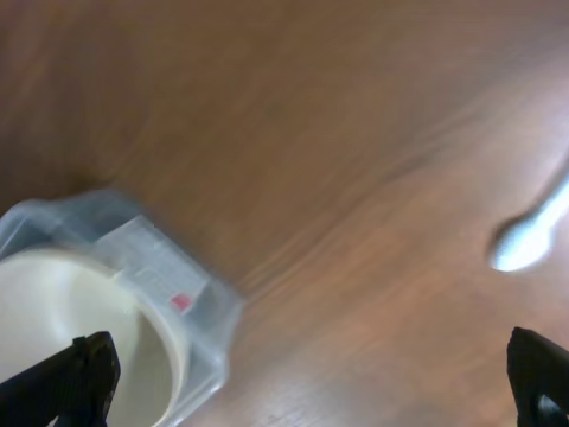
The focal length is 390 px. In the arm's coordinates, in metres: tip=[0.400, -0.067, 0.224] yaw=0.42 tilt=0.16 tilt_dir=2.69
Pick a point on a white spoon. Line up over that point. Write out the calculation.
White spoon: at (523, 244)
Going straight down, the gripper lands at: (333, 169)
Error right in the picture ≈ 0.156 m
Error up in the picture ≈ -0.056 m
Picture right, in the arm's axes = (cos(yaw), sin(yaw)) = (cos(0.42), sin(0.42)) = (0.913, 0.408)
Picture up, in the arm's axes = (-sin(yaw), cos(yaw)) = (-0.408, 0.913)
Move = error right × picture right + error up × picture up = 0.156 × (0.913, 0.408) + (-0.056) × (-0.408, 0.913) = (0.165, 0.013) m
New position = tip + move = (0.400, -0.067) + (0.165, 0.013) = (0.565, -0.054) m
Length of the move = √(0.165² + 0.013²) = 0.166 m
Lined up before the move (within 0.02 m)? 0.166 ≥ 0.02, so no
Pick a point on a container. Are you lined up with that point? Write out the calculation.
Container: at (96, 223)
Going straight down, the gripper lands at: (333, 169)
Error right in the picture ≈ -0.171 m
Error up in the picture ≈ -0.031 m
Picture right, in the arm's axes = (cos(yaw), sin(yaw)) = (cos(0.42), sin(0.42)) = (0.913, 0.408)
Picture up, in the arm's axes = (-sin(yaw), cos(yaw)) = (-0.408, 0.913)
Move = error right × picture right + error up × picture up = -0.171 × (0.913, 0.408) + (-0.031) × (-0.408, 0.913) = (-0.143, -0.098) m
New position = tip + move = (0.400, -0.067) + (-0.143, -0.098) = (0.257, -0.165) m
Length of the move = √((-0.143)² + (-0.098)²) = 0.173 m
Lined up (within 0.02 m)? 0.173 ≥ 0.02, so no
